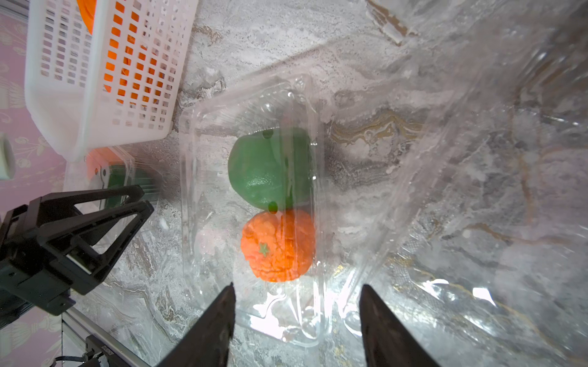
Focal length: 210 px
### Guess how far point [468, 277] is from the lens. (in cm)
It's roughly 14.1 centimeters from the lens.

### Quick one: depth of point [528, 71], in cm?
I'd estimate 12.6 centimeters.

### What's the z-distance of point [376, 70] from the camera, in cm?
That's 16.9 centimeters.

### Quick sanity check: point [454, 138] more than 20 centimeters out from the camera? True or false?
false

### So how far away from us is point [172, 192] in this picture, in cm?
I'd estimate 31.2 centimeters.

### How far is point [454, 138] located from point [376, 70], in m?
Best guess: 0.076 meters.

